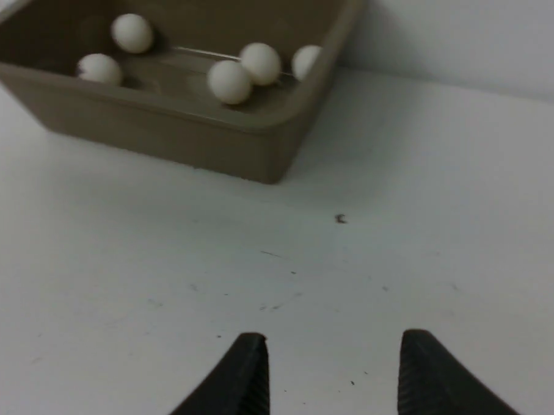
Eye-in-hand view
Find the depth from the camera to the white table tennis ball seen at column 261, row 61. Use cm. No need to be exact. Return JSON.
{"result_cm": 54}
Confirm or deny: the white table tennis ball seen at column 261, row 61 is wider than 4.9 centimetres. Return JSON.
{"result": false}
